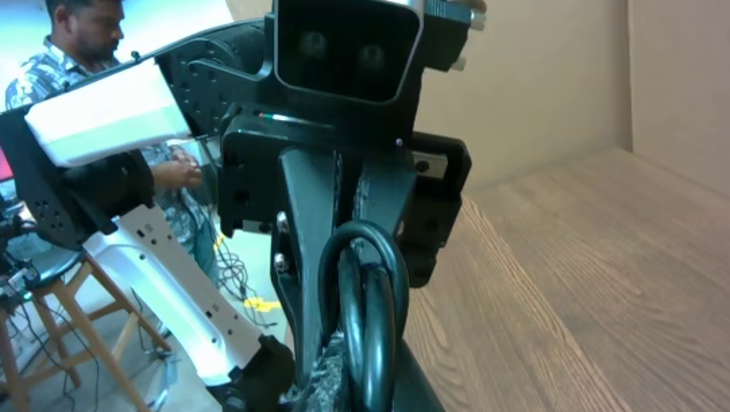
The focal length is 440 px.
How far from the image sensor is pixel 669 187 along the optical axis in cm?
80.3

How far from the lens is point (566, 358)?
54.9cm

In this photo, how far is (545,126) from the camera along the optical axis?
0.993 m

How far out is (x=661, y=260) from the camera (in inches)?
25.44

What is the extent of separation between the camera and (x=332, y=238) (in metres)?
0.123

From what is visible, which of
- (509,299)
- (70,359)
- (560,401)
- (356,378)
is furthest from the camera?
(70,359)

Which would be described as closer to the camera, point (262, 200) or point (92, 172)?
point (262, 200)

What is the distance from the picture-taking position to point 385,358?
0.075 meters

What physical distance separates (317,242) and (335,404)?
73 millimetres

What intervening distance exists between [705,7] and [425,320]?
2.209ft

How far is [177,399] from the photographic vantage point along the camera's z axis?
6.080 feet

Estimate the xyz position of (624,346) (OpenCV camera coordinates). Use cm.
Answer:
(32.4, 17.5, 53.5)

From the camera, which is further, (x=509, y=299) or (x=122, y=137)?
(x=509, y=299)

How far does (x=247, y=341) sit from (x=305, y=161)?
0.376 metres

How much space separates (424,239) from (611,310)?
525mm

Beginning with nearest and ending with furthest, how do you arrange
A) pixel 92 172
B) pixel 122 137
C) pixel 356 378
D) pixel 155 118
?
pixel 356 378 < pixel 155 118 < pixel 122 137 < pixel 92 172

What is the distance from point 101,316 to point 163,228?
2.124 meters

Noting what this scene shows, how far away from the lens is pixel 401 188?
152 mm

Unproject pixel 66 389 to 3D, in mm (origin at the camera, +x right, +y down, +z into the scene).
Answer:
(-1416, 872, 2138)

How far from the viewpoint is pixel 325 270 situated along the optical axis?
123 millimetres

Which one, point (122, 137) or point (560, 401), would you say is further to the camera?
point (560, 401)

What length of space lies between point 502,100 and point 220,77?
0.834 m

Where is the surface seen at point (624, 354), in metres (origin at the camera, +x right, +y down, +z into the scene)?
(0.318, 0.182, 0.526)
